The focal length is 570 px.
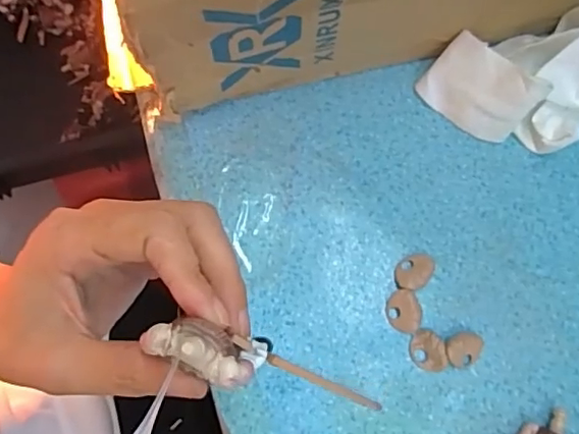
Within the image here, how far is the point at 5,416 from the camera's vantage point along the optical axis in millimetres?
381

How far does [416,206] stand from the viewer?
0.355 m

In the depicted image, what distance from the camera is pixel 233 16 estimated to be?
0.271 meters

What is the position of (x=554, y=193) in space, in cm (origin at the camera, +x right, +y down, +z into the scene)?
(16.6, -1.5, 35.8)

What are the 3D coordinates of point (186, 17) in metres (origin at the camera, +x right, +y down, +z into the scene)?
(-0.047, -0.091, 0.261)

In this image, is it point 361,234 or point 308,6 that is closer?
point 308,6

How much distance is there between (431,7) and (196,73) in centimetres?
13.5

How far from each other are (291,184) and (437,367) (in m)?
0.138

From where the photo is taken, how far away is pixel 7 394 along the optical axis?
1.301 feet

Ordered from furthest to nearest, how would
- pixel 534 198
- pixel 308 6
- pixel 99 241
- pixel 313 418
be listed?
pixel 534 198 > pixel 313 418 > pixel 308 6 > pixel 99 241

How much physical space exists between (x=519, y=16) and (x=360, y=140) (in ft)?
0.399

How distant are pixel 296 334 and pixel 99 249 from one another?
0.170 m

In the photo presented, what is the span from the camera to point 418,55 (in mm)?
372

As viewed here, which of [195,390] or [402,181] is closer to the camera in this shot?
[195,390]

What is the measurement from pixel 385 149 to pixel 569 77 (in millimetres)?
114

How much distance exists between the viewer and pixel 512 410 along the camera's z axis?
0.324m

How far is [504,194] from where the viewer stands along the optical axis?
35.9 centimetres

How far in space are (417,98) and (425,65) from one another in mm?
24

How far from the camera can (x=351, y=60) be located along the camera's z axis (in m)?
0.358

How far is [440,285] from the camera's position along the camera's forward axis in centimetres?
34.0

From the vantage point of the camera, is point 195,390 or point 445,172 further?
point 445,172

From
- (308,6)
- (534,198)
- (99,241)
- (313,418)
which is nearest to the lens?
(99,241)

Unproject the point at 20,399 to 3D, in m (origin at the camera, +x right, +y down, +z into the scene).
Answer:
(-0.189, 0.129, 0.402)
